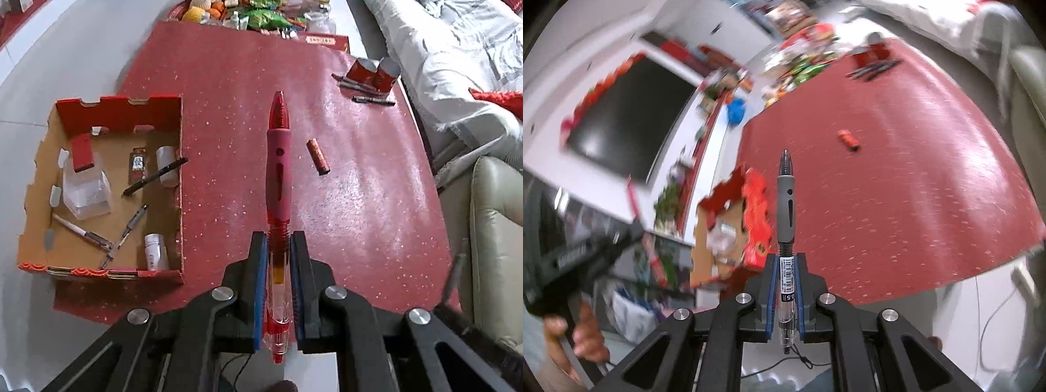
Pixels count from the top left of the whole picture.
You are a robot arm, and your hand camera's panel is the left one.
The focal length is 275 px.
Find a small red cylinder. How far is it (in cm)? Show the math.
Pixel: (318, 156)
Edge pixels: (309, 139), (325, 174)
Apparent size = sqrt((325 - 309)^2 + (174 - 139)^2) = 38 px
True size ≈ 8.3 cm
Depth = focal length * true size / apparent size = 275 * 8.3 / 38 = 60.1 cm
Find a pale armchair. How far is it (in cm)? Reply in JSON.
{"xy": [502, 223], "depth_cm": 70.8}
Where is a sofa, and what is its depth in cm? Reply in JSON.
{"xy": [462, 45], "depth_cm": 138.5}
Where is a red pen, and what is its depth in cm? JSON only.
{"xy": [277, 161], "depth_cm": 11.3}
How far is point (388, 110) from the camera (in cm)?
71.1
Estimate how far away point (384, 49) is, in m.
1.857
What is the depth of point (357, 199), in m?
0.551
